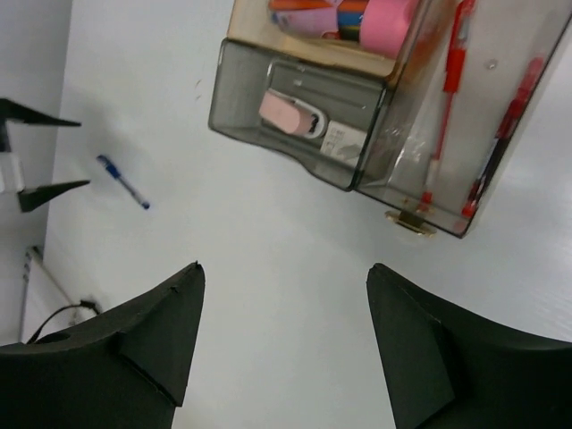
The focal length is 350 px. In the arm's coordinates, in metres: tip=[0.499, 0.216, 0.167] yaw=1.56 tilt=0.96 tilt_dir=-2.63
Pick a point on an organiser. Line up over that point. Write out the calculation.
Organiser: at (402, 131)
Where the gripper would land: (410, 232)
Offset right in the image ≈ -0.003 m
Offset up in the image ≈ 0.081 m
Image right, in the arm's axes = (cos(yaw), sin(yaw)) = (cos(1.56), sin(1.56)) = (0.011, 1.000)
Image up, in the arm's axes = (-sin(yaw), cos(yaw)) = (-1.000, 0.011)
Move = offset right × image right + offset up × image up = -0.003 × (0.011, 1.000) + 0.081 × (-1.000, 0.011) = (-0.081, -0.002) m
Target = tip + move = (0.499, 0.216) + (-0.081, -0.002) = (0.418, 0.214) m
Length of the move = √((-0.081)² + (-0.002)²) = 0.081 m
Already lined up (within 0.02 m)? 0.081 ≥ 0.02, so no
